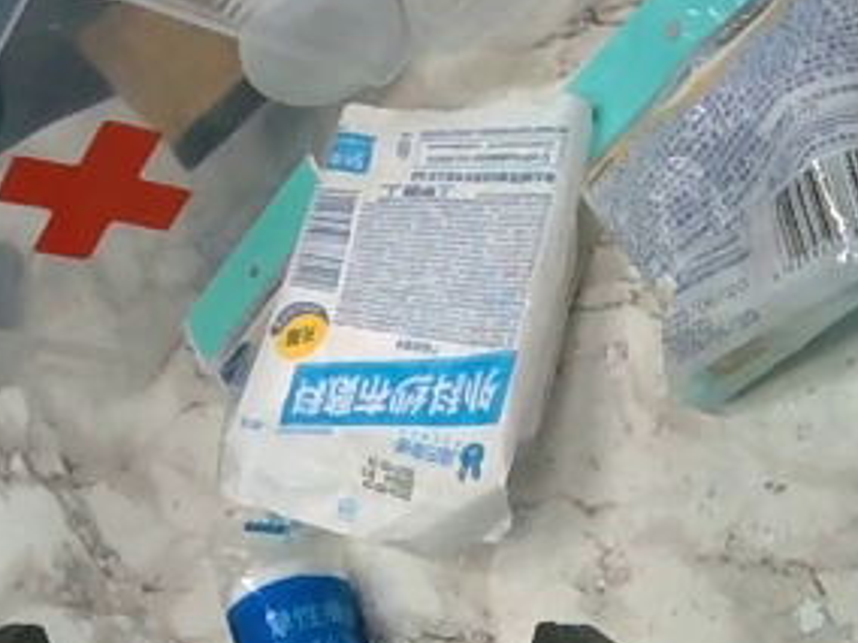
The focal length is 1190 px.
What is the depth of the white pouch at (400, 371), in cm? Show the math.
Actual span ≈ 10.9 cm
Opposite edges: (352, 535), (478, 109)
Span in pixels = √((478 - 352)² + (535 - 109)²) = 444 px
Depth = focal length × actual span / span in pixels = 1190 × 10.9 / 444 = 29.2 cm
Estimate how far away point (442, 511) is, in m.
0.281
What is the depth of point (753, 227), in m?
0.220
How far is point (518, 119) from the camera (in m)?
0.279
